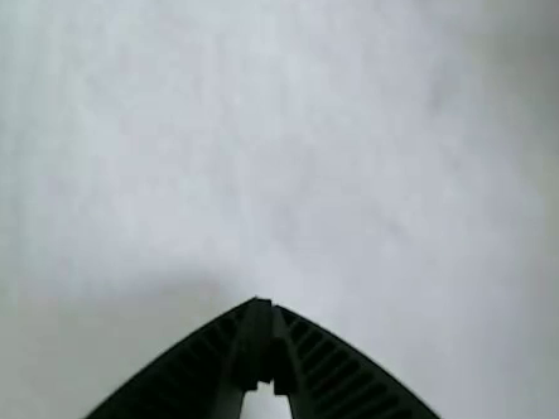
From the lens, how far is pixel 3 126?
15.8 centimetres

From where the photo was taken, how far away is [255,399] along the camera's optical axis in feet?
0.446

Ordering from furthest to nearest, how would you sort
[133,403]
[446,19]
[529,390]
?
[446,19] > [529,390] > [133,403]

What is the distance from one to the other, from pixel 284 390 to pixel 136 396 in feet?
0.096

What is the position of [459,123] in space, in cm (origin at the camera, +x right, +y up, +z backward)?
(4.5, 2.2, -14.3)

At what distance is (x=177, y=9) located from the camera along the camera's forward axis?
15.7 cm

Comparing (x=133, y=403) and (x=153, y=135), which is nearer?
(x=133, y=403)

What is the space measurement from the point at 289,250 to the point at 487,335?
0.052m

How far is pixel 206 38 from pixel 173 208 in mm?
46

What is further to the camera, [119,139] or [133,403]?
[119,139]

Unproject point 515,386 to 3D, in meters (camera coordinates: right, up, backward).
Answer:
(0.055, -0.041, -0.129)

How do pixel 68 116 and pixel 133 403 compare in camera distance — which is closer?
pixel 133 403

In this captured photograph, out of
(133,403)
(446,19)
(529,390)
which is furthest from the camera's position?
(446,19)

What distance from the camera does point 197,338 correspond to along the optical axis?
11.6cm

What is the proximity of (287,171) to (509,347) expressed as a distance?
0.225ft

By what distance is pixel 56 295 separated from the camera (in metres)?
0.148

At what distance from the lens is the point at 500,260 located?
135mm

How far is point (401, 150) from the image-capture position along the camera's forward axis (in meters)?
0.143

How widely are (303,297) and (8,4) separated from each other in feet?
0.374

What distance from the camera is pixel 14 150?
6.09 inches

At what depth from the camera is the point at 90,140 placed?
0.154 metres

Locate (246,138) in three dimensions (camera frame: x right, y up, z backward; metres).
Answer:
(-0.008, 0.018, -0.148)

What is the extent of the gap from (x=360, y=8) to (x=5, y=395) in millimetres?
135
